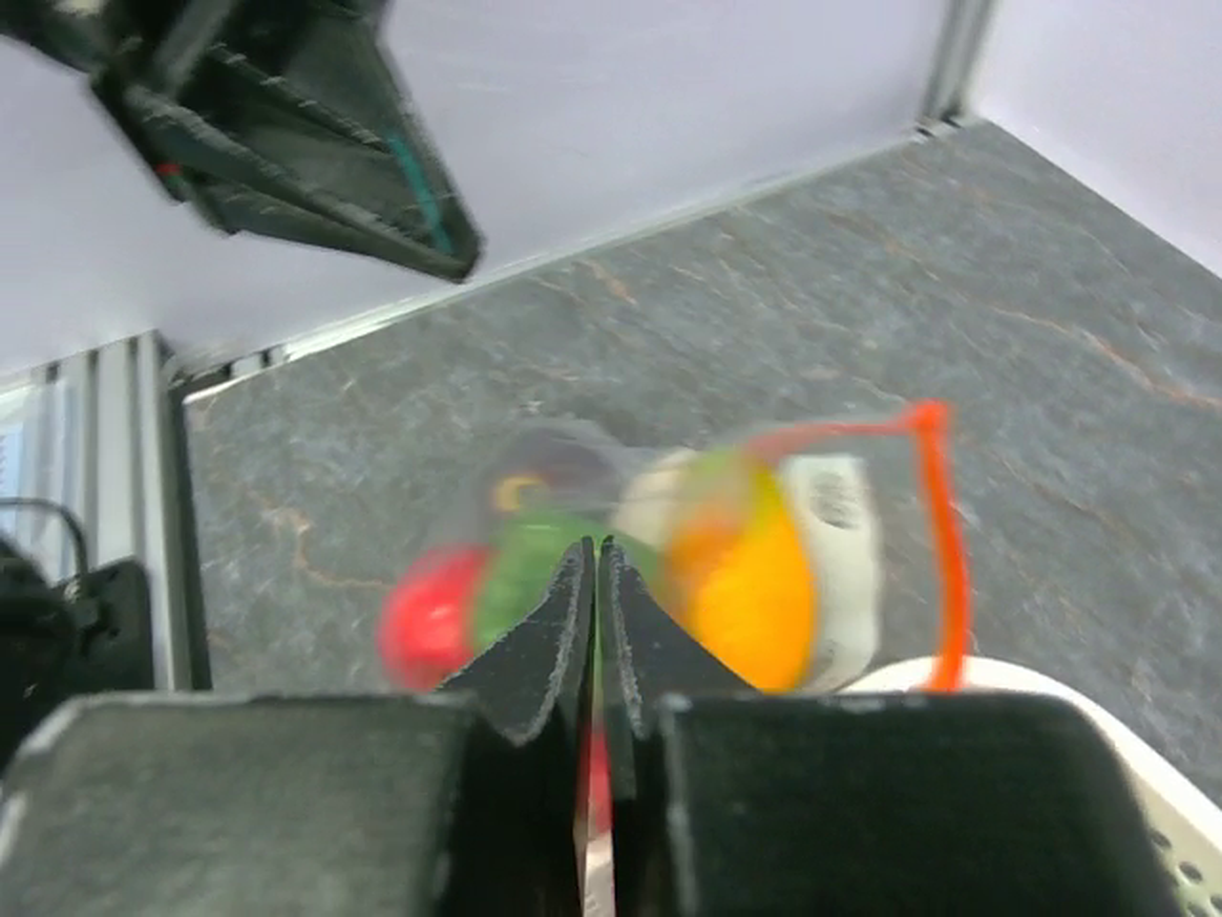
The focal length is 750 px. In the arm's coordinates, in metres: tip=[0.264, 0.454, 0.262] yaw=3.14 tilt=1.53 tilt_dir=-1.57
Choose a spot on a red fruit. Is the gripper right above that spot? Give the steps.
Red fruit: at (426, 619)
Going straight down, the gripper lands at: (635, 836)
Offset right in the picture ~ -0.090 m
Offset up in the picture ~ 0.077 m
Picture right, in the arm's axes = (cos(yaw), sin(yaw)) = (cos(3.14), sin(3.14)) = (-1.000, 0.002)
Picture up, in the arm's axes = (-sin(yaw), cos(yaw)) = (-0.002, -1.000)
Move = offset right * picture right + offset up * picture up = -0.090 * (-1.000, 0.002) + 0.077 * (-0.002, -1.000) = (0.090, -0.077) m
Target = tip + move = (0.264, 0.454) + (0.090, -0.077) = (0.354, 0.377) m
Length of the move = sqrt(0.090**2 + (-0.077)**2) = 0.118 m
Lined up (within 0.02 m)? 0.118 >= 0.02, so no
